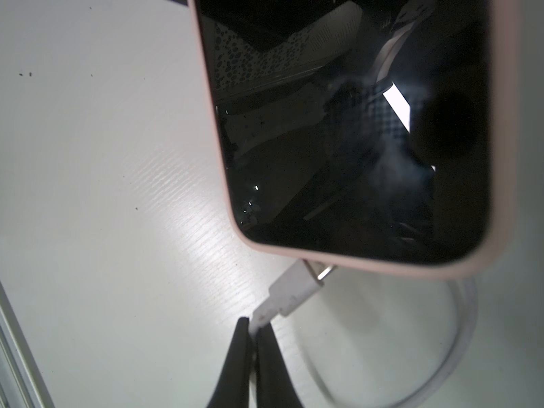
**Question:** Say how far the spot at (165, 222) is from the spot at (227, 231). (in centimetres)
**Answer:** about 4.8 centimetres

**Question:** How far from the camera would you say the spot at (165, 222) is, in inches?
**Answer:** about 6.2 inches

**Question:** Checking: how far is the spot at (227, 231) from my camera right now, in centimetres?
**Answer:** about 15.0 centimetres

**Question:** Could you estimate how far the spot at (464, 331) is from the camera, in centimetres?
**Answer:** about 13.1 centimetres

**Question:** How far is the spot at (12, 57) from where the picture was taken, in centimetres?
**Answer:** about 18.1 centimetres

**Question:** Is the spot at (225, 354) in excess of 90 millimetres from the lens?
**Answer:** yes

